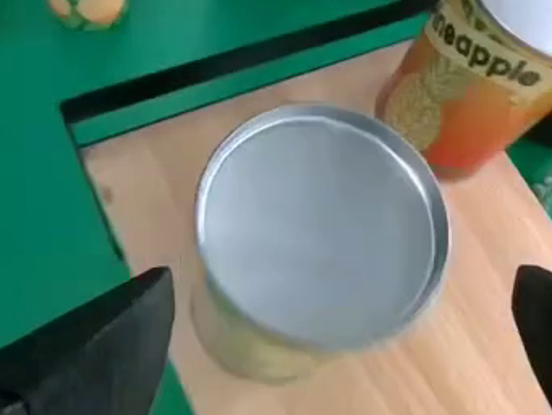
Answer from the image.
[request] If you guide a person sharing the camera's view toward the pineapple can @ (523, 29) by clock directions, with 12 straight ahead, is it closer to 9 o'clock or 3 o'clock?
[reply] 3 o'clock
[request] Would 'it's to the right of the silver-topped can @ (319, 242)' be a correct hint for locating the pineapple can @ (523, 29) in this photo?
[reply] Yes
